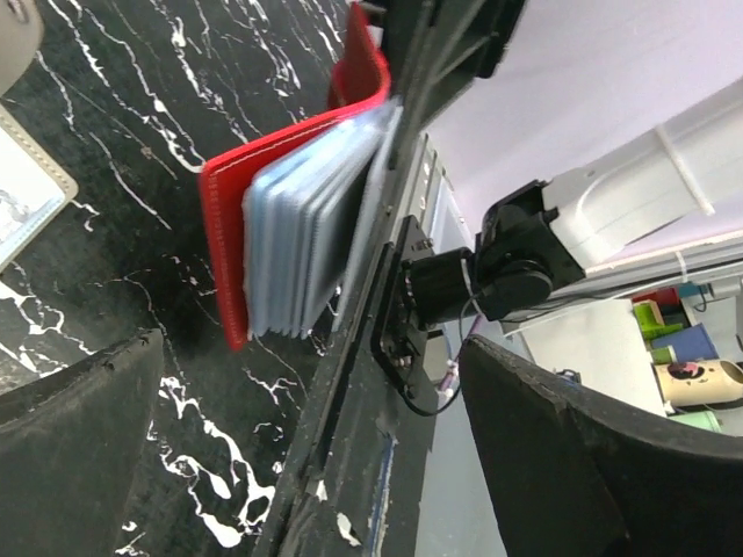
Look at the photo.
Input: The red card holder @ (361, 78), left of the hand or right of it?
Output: Should be right.
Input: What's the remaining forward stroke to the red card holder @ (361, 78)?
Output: Estimated 13.5 centimeters.
